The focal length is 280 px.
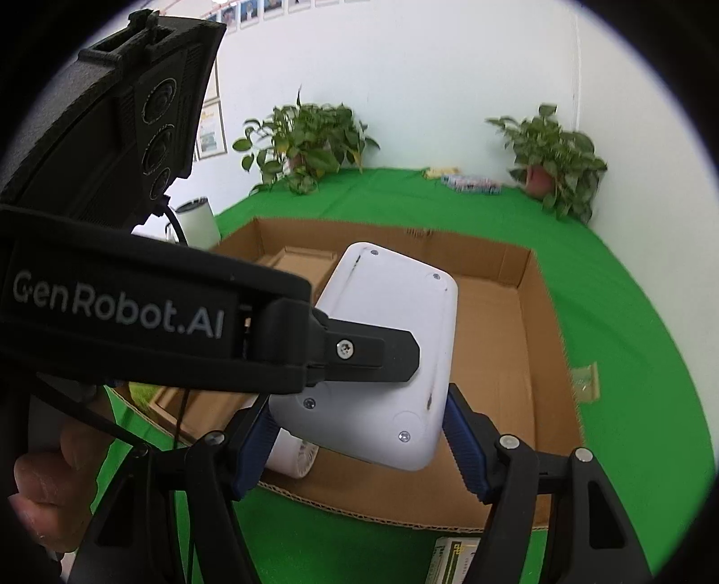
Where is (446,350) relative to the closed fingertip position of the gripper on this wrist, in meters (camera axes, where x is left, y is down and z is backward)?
(-0.035, -0.019, 0.016)

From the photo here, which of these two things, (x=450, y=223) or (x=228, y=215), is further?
(x=228, y=215)

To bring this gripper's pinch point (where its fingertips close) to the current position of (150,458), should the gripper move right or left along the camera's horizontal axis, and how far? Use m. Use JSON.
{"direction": "left", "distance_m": 0.067}

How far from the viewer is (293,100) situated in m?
0.955

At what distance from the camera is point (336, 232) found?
16.05 inches

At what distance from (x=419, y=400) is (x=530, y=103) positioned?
4.051 ft

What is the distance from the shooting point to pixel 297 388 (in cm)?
5.6

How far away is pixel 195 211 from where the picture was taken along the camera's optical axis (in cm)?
47.7

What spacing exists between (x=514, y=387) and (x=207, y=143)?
172.0cm

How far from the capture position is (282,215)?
66.7 cm

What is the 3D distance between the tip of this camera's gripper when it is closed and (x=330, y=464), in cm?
12.1

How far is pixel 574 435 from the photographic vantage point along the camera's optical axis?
0.464ft

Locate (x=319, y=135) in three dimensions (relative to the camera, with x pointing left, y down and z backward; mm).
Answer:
(151, -630, -842)

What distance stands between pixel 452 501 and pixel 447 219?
58.8 cm

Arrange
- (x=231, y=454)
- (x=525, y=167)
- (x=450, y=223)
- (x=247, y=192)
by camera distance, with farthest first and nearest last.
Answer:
(x=247, y=192) → (x=525, y=167) → (x=450, y=223) → (x=231, y=454)

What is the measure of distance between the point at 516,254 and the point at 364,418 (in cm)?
35.0

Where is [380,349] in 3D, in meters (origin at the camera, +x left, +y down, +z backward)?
(-0.006, 0.012, -0.083)

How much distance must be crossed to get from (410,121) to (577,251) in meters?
0.820

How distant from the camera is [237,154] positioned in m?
1.185

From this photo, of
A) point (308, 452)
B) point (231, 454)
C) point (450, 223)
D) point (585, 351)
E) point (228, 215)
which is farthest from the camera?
point (228, 215)

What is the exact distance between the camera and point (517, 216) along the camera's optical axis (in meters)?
0.660

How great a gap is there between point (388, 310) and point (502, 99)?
1172mm

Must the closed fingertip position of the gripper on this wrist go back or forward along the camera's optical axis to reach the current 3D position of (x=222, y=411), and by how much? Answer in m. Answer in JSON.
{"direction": "forward", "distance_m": 0.051}

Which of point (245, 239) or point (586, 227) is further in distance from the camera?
point (586, 227)

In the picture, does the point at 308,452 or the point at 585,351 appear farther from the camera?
the point at 585,351

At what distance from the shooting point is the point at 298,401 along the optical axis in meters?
0.093

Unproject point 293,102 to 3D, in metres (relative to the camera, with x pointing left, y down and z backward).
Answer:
(0.308, -0.941, -0.961)
